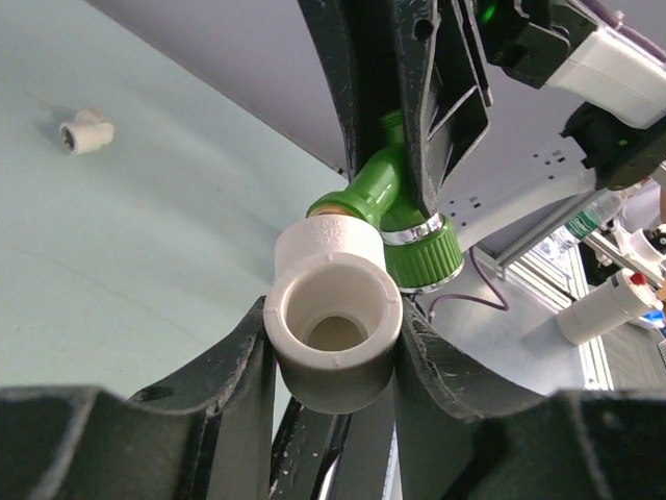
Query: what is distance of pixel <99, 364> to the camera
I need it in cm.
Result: Roughly 41.7 cm from the viewpoint.
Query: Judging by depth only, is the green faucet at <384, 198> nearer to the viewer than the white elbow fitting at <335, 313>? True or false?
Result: false
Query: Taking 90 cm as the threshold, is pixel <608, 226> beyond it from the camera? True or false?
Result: true
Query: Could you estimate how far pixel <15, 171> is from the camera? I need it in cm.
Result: That's 49.2 cm.
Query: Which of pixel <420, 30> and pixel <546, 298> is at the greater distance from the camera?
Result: Pixel <546, 298> is the farther one.
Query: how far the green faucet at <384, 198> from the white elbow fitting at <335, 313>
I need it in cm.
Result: I get 6.7 cm.
